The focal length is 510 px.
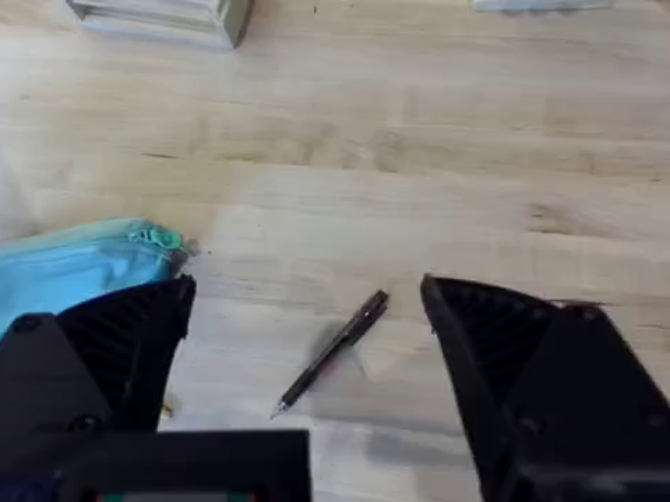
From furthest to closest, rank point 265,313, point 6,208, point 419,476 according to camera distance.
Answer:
point 6,208 > point 265,313 > point 419,476

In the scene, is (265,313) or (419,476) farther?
(265,313)

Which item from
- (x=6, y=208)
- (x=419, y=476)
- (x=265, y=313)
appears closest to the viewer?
(x=419, y=476)

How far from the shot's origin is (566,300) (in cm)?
44.8

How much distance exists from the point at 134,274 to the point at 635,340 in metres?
0.43

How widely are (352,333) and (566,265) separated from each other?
0.19m

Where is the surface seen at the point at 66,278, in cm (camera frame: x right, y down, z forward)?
(-23.1, 2.3, 42.6)

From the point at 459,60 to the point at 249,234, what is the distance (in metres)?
0.27

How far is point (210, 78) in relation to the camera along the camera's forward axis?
1.713ft

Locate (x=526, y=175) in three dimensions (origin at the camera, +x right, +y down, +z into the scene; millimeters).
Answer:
(173, -69, 474)

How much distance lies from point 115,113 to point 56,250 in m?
0.18

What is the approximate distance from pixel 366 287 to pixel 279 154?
0.16m

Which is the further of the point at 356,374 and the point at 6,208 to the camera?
the point at 6,208

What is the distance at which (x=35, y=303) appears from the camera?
1.434 feet

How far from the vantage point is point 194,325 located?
1.530 feet

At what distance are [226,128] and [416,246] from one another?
221 mm

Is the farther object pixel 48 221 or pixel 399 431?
pixel 48 221

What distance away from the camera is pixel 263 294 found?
1.533 feet

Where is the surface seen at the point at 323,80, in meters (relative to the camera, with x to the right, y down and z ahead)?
(-0.012, -0.172, 0.512)

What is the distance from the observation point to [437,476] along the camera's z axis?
0.43 m

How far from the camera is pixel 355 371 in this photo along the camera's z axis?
1.468 feet

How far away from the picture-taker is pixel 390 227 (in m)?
0.47

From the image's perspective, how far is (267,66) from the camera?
521mm
